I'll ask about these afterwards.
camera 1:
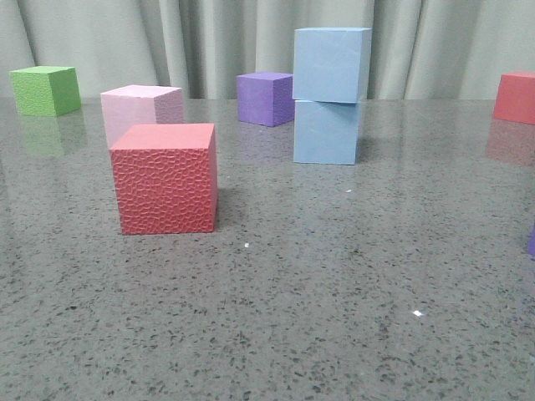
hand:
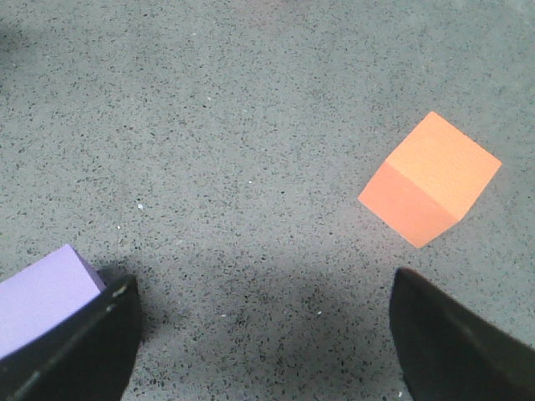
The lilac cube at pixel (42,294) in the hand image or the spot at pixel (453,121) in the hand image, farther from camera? spot at pixel (453,121) in the hand image
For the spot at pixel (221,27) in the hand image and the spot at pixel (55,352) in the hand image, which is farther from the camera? spot at pixel (221,27) in the hand image
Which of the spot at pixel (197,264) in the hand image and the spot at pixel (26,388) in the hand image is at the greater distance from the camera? spot at pixel (197,264) in the hand image
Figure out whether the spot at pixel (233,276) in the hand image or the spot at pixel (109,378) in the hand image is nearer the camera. spot at pixel (109,378) in the hand image
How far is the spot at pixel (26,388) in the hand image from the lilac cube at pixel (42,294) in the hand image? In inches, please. 6.7
